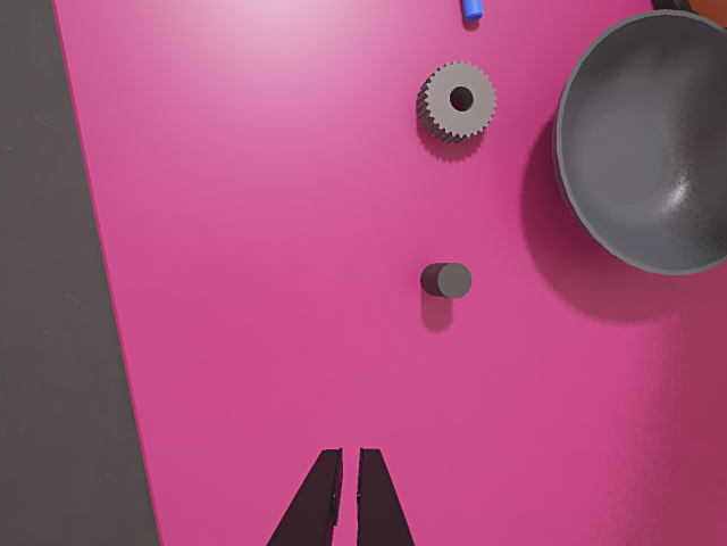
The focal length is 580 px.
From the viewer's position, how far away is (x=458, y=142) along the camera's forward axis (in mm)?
357

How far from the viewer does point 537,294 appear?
1.222ft

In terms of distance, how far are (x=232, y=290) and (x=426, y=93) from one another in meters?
0.16

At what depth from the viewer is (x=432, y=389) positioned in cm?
35.9

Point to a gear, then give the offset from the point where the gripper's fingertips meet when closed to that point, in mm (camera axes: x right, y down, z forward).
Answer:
[469, 99], offset (68, -156, 190)

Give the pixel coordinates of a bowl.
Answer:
(669, 142)

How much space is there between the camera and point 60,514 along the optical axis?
1052mm

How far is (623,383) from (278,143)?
27.5 centimetres

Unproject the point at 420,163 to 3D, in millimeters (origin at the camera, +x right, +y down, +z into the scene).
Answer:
(36, -68, 357)

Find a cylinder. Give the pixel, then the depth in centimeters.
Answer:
[446,280], 32.5 centimeters

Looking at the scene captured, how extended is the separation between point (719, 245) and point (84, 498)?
1100 millimetres

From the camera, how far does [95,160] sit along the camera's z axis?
0.32 meters

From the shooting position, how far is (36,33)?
103.8cm

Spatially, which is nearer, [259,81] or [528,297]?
[259,81]

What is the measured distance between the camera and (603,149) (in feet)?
1.23

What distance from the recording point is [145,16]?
0.33 metres

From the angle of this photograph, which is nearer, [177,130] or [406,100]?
[177,130]

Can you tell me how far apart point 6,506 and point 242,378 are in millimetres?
961

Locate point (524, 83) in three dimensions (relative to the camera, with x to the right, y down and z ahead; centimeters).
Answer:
(10.4, -12.2, 36.9)
